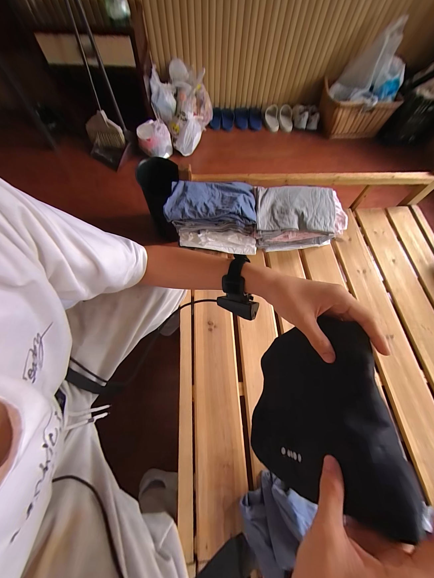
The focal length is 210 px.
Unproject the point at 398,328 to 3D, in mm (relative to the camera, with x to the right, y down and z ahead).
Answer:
(571, 125, 658)

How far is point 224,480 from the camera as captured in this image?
1.569 ft

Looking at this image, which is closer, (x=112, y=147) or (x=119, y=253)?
(x=119, y=253)

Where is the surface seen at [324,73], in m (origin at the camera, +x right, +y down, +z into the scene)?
(0.878, -1.754, 1.703)

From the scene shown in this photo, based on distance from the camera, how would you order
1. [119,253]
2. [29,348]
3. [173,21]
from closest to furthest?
[29,348], [119,253], [173,21]

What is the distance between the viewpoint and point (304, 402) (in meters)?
0.298

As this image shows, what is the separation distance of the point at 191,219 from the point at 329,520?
0.633 m

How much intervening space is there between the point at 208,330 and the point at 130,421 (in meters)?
0.570

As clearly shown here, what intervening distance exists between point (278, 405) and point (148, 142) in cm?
157.2

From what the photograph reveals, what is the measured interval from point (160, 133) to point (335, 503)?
1674 mm

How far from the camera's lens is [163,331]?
0.887m

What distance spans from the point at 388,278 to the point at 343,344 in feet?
2.084

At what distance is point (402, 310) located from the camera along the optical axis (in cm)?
68.2

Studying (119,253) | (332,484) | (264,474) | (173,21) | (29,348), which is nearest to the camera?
(332,484)

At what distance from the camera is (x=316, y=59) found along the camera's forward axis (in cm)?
161.5

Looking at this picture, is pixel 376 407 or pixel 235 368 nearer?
pixel 376 407

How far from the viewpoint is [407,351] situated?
2.067 ft

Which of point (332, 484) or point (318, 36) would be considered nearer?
point (332, 484)

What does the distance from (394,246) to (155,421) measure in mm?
1160

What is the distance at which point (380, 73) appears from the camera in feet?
4.899

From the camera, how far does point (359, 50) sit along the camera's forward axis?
1636 mm

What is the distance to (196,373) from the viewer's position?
57.6 cm

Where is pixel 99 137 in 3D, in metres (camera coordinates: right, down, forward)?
(-0.810, -1.049, 1.446)
